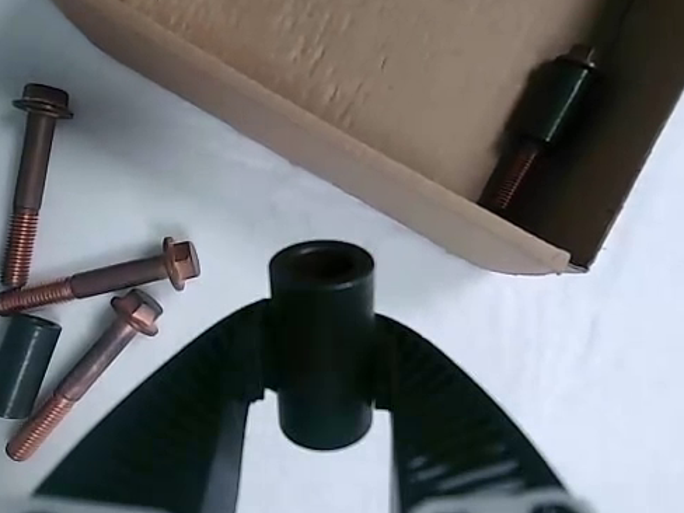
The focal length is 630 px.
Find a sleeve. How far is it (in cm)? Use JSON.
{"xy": [321, 370], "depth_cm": 12.3}
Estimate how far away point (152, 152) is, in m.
0.246
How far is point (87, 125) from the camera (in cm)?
24.3
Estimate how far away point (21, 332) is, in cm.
22.0
